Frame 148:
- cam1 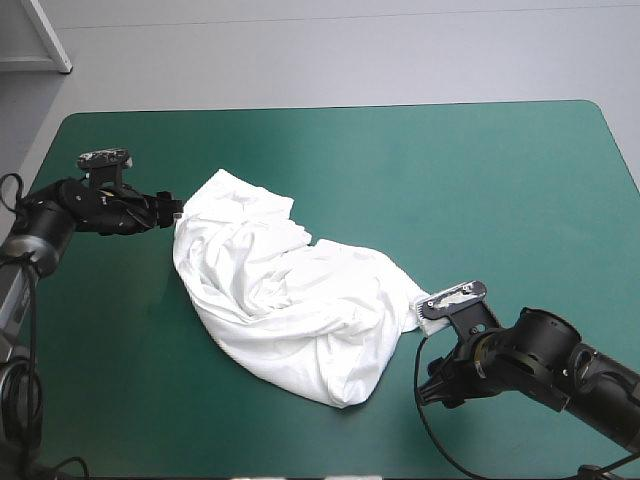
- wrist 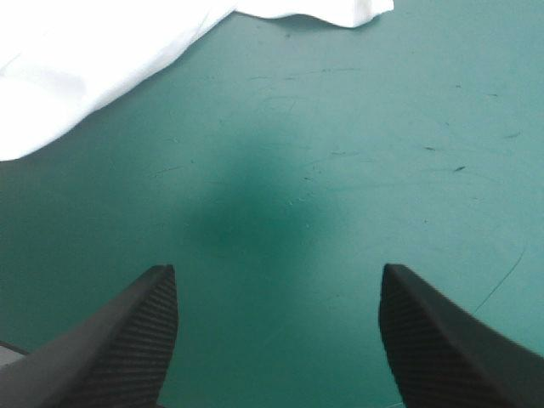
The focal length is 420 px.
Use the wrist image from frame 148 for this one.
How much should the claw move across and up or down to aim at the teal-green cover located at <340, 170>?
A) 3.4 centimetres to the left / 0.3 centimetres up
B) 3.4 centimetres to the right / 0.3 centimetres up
B
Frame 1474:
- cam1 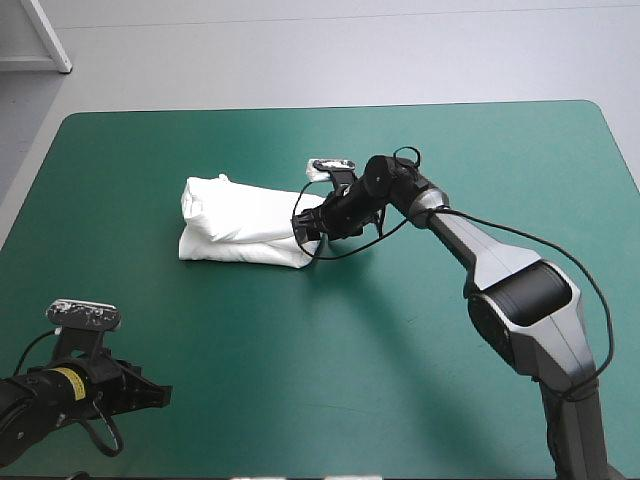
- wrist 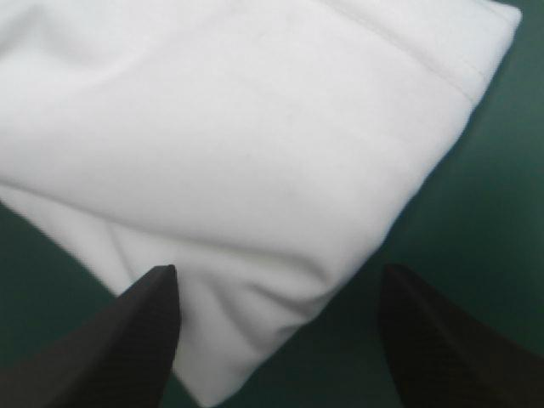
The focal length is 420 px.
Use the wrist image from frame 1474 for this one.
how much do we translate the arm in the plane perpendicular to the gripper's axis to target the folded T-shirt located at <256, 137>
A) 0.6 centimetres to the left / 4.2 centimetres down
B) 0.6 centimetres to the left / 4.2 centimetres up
B
